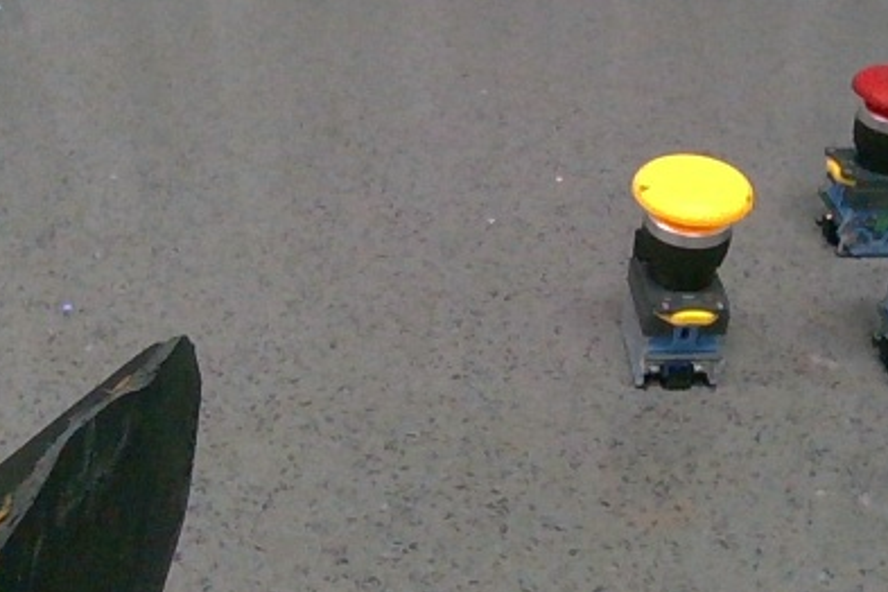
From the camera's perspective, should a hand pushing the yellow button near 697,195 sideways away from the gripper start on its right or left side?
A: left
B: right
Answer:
A: left
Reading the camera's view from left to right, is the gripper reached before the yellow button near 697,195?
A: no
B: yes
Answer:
B: yes
